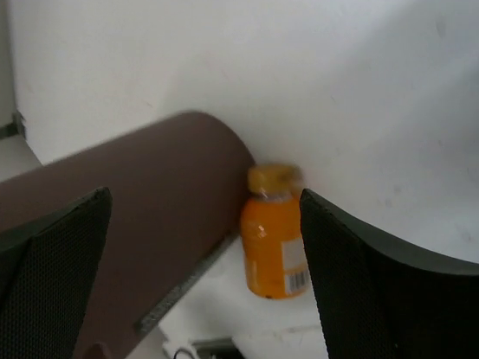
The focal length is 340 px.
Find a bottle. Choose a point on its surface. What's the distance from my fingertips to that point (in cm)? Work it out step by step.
Where the fingertips would meet: at (205, 196), depth: about 14.9 cm
Bottle: at (277, 274), depth: about 30.1 cm
Forward = object depth - fingertip depth = 30.1 - 14.9 = 15.2 cm
Right of the fingertips: about 5.8 cm
Down from the fingertips: about 8.6 cm
Straight-line distance = sqrt(forward^2 + right^2 + down^2) = sqrt(15.2^2 + 5.8^2 + 8.6^2) = 18.4 cm
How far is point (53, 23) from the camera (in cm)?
53.1
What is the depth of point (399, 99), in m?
0.23
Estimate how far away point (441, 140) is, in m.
0.23
